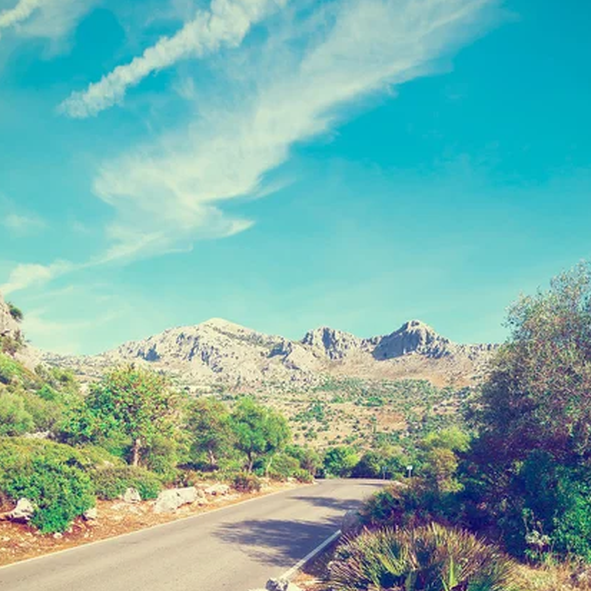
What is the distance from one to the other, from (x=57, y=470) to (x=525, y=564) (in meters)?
15.4

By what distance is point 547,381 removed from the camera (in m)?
12.8

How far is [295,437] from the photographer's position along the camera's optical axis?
72.3 meters

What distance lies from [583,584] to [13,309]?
68376 mm

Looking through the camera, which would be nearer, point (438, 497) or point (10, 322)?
point (438, 497)

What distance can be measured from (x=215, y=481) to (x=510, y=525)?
17.7 m

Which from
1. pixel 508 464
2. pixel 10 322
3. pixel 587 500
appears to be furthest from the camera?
pixel 10 322

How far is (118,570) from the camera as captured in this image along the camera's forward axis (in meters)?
12.0

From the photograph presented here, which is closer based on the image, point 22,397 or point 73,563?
point 73,563

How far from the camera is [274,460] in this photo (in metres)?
37.4

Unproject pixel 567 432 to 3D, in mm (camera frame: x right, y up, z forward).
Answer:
(7746, -3933, 12390)

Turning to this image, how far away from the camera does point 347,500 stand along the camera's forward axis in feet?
86.4

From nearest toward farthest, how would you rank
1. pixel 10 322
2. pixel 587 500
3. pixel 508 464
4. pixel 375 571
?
pixel 375 571 → pixel 587 500 → pixel 508 464 → pixel 10 322

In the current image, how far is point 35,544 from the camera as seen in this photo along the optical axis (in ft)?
46.2

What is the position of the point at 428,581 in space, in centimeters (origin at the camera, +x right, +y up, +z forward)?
(216, -464, 707)

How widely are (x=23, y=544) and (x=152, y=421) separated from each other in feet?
47.1

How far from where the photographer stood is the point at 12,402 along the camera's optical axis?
32082 mm

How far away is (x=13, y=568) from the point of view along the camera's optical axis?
12123 mm

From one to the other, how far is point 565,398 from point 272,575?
9.58m

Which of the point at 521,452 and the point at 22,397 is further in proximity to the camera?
the point at 22,397

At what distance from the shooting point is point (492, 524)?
13272 millimetres

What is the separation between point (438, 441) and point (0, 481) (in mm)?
39346

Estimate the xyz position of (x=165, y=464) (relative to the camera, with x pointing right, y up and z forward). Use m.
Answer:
(-7.82, -10.32, 27.68)
